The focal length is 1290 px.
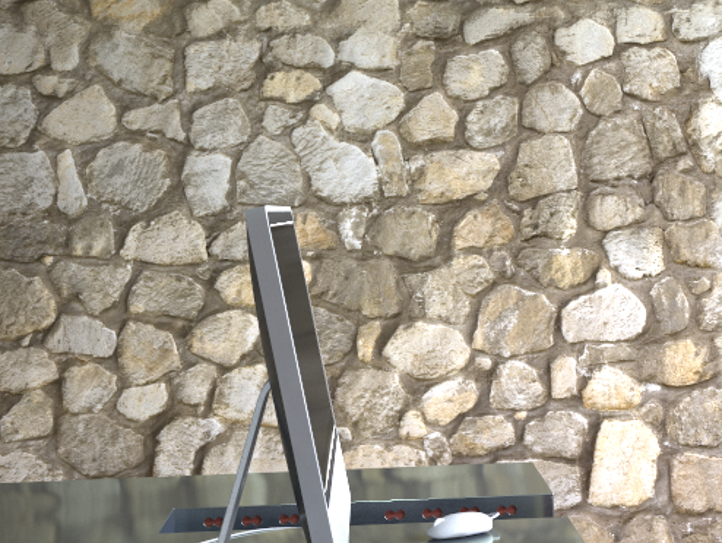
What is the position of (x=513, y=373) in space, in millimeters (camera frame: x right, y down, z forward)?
(379, 250, 3257)

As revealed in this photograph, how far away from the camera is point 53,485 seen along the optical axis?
7.97 feet

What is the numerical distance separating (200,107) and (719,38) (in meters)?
1.32

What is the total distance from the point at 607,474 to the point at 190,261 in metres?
1.16

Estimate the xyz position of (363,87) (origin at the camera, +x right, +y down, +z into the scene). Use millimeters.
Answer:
(5, -461, 3225)

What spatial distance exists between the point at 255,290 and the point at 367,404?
186 centimetres

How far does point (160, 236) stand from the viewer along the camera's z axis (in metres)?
3.24

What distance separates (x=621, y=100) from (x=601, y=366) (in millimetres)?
666

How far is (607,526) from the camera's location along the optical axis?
3282 mm

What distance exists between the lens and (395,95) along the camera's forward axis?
127 inches

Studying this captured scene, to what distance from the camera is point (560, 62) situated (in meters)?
3.23

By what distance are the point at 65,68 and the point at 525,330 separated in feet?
4.34

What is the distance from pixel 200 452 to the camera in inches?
129

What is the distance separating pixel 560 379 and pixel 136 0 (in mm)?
1420

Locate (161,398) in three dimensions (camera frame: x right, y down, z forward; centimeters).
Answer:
(-49, 31, 327)

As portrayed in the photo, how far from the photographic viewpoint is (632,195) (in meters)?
3.23

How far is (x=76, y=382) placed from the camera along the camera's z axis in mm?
3265

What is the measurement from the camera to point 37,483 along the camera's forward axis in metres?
2.45
